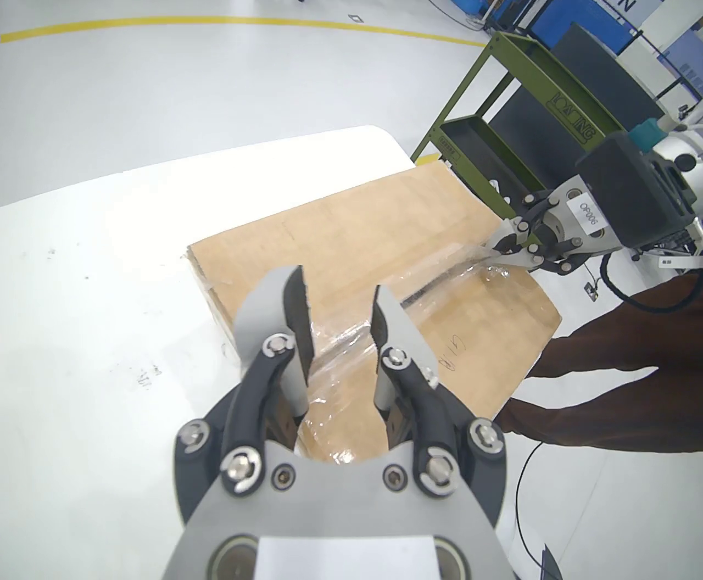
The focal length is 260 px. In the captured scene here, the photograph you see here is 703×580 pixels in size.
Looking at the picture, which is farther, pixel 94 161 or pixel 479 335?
pixel 94 161

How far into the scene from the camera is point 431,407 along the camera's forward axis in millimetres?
73

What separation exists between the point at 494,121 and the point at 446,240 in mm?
1403

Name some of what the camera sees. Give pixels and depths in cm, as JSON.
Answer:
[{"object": "green metal cart", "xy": [537, 82], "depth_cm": 69.6}, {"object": "closed brown cardboard box", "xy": [379, 247], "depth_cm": 24.2}, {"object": "dark brown sleeve", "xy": [621, 339], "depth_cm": 61.5}]

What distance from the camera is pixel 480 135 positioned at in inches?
45.96

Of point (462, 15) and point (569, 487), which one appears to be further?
point (462, 15)

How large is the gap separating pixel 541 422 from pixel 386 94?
7.226 feet

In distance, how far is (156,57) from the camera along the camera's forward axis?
1291 mm

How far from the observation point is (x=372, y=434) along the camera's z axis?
0.584 ft

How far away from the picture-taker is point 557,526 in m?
1.001

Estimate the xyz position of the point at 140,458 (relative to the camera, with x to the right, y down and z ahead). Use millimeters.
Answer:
(-206, 170, 252)

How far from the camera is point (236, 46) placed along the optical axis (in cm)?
154.0

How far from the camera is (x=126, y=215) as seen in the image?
1.101ft

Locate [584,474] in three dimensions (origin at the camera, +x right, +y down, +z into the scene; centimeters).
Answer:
(117.6, 88.4, 115.6)

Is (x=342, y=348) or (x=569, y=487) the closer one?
(x=342, y=348)

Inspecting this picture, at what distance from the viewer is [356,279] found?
0.222 meters

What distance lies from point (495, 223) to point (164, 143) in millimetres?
1388

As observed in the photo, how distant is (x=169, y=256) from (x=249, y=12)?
2.475 metres
